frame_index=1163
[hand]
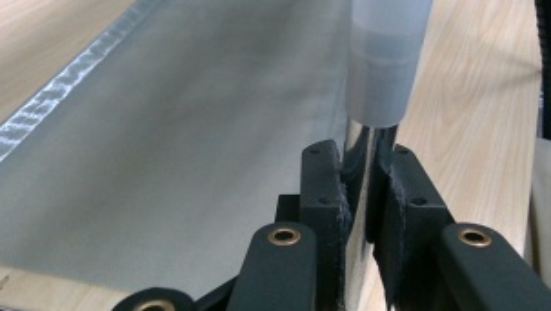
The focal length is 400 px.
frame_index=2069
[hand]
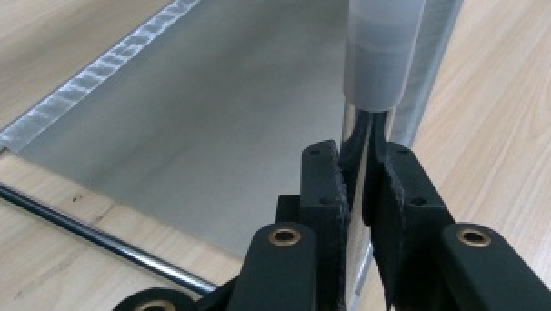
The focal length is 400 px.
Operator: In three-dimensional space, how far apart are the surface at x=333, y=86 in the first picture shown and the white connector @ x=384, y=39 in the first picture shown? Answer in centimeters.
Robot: Estimated: 28.8 cm.
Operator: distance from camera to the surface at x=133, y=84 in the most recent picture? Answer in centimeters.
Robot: 34.2 cm from the camera.
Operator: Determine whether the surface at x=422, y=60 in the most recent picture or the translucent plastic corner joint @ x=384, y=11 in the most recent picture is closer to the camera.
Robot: The translucent plastic corner joint @ x=384, y=11 in the most recent picture is closer to the camera.
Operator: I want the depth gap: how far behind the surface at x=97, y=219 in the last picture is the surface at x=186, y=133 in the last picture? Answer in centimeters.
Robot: 4.2 cm more distance.
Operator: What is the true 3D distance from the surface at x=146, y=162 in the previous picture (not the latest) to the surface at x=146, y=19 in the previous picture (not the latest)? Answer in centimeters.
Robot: That's roughly 21.2 cm.
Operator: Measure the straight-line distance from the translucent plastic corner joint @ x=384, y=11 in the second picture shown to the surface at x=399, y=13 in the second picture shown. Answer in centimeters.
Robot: They're about 0.3 cm apart.
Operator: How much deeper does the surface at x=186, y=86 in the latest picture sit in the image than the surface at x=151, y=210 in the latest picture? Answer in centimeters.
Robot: The surface at x=186, y=86 in the latest picture is farther by 7.4 cm.
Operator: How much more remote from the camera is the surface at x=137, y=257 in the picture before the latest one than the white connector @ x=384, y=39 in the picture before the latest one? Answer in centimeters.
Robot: I'd say 17.9 cm.
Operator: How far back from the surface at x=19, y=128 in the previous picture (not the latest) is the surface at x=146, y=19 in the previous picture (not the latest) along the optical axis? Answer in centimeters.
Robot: It's 11.1 cm farther away.
